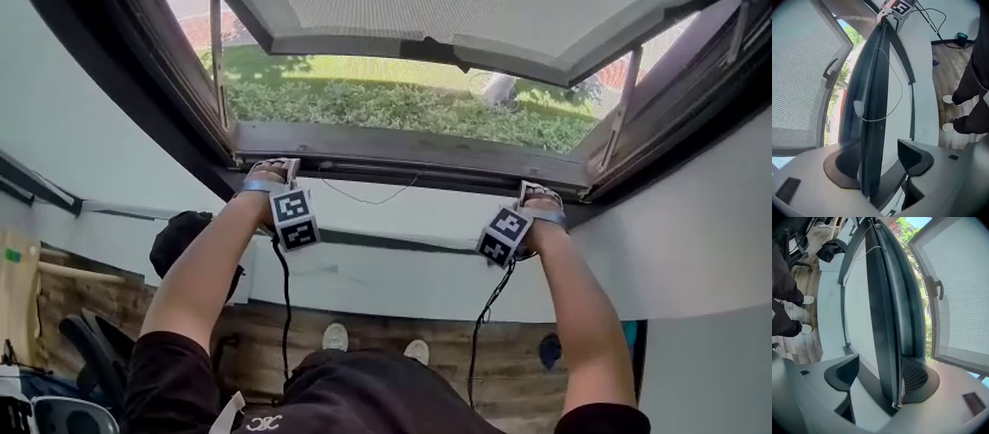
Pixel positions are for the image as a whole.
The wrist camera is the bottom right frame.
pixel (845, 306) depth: 31 inches.
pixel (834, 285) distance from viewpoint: 27 inches.
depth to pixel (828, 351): 25 inches.
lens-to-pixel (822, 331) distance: 25 inches.
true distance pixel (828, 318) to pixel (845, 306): 11 inches.
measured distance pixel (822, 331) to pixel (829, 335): 4 inches.
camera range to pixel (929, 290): 10 inches.
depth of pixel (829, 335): 27 inches.
